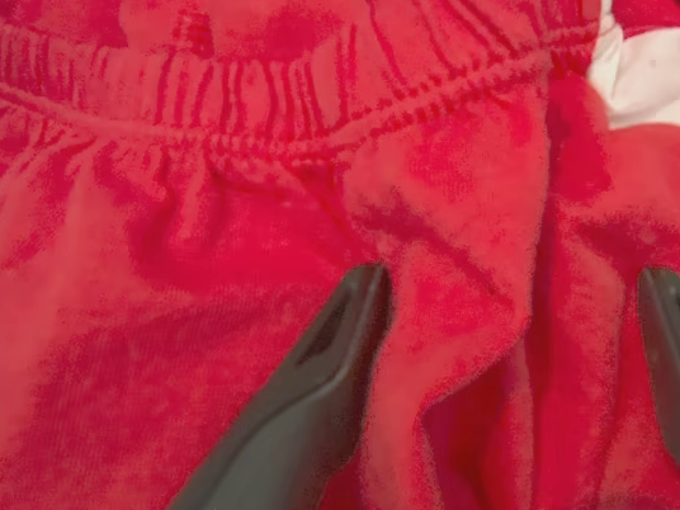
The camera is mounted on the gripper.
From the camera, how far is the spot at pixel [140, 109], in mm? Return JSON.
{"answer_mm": 130}
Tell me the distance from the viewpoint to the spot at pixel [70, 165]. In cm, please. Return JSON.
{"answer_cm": 13.3}
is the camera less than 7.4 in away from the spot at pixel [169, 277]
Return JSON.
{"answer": true}
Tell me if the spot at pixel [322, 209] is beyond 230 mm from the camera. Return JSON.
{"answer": false}
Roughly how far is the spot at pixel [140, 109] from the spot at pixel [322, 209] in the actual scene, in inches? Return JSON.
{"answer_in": 1.6}
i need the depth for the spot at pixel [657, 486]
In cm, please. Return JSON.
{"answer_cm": 8.1}
